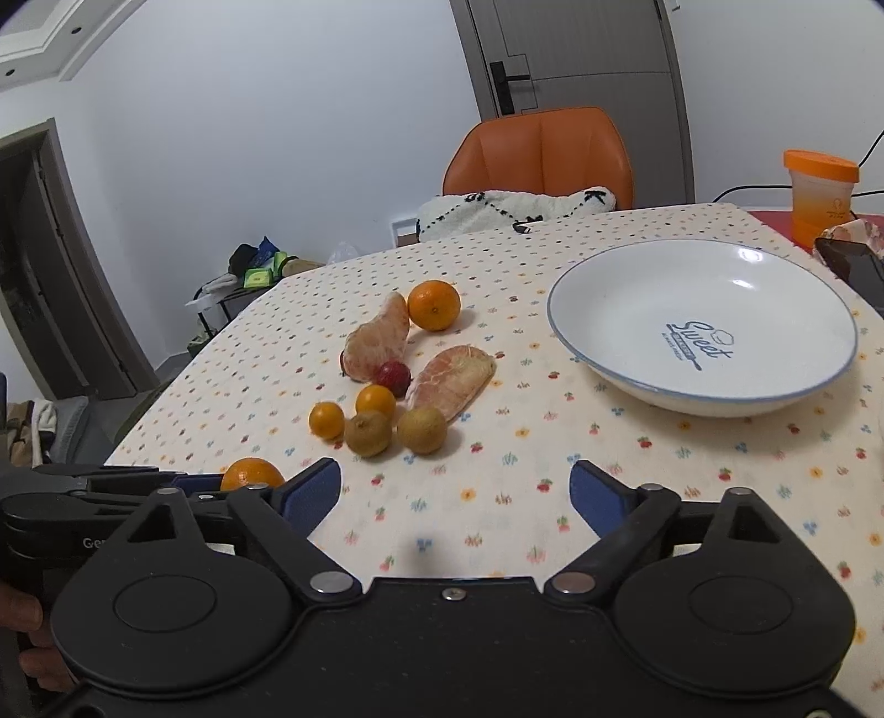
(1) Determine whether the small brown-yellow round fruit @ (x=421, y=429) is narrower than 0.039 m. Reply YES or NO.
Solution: YES
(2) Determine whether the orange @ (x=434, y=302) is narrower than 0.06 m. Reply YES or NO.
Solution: YES
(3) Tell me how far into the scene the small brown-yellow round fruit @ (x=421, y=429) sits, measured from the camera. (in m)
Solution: 0.218 m
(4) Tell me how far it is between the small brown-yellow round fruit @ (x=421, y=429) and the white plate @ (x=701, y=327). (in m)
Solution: 0.201 m
